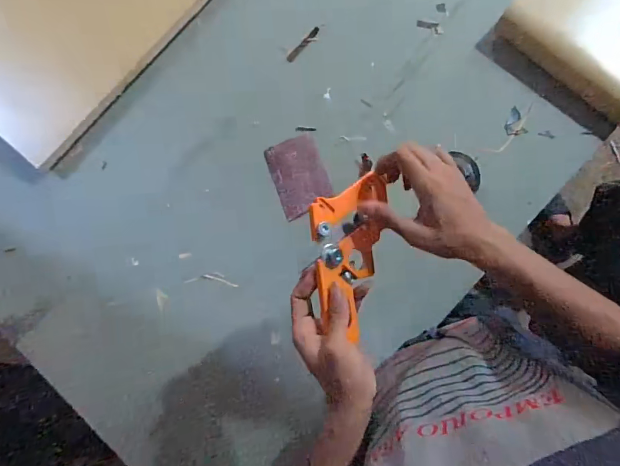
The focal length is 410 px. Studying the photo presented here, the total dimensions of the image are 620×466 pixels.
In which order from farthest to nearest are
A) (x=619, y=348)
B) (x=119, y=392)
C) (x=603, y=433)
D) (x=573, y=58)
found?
(x=119, y=392)
(x=573, y=58)
(x=619, y=348)
(x=603, y=433)

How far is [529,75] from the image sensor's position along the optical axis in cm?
65.5

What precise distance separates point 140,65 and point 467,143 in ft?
1.86

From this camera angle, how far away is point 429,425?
1.114 feet

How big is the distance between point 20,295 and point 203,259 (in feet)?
1.01

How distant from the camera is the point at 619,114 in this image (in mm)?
568

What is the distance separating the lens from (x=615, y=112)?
0.57 m

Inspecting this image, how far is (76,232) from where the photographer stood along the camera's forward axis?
73.7 centimetres

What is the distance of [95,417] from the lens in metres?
0.69

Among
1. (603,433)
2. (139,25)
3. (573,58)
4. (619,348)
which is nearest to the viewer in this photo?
(603,433)

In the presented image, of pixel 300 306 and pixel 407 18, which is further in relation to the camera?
pixel 407 18

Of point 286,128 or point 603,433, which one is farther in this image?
point 286,128

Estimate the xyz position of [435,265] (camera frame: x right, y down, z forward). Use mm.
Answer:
(229, 59, 719)

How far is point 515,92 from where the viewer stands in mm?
647

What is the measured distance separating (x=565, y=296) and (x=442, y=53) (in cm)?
47.3

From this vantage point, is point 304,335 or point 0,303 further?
point 0,303

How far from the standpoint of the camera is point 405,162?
394mm

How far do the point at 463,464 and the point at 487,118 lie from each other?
54.8 centimetres

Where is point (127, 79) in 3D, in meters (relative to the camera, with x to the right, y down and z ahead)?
(-0.301, -0.258, 0.745)

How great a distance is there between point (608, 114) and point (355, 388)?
56.2 centimetres

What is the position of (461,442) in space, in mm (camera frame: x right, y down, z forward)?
(116, 159, 299)

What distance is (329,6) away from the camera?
0.72 m

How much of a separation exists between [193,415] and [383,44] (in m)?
0.67
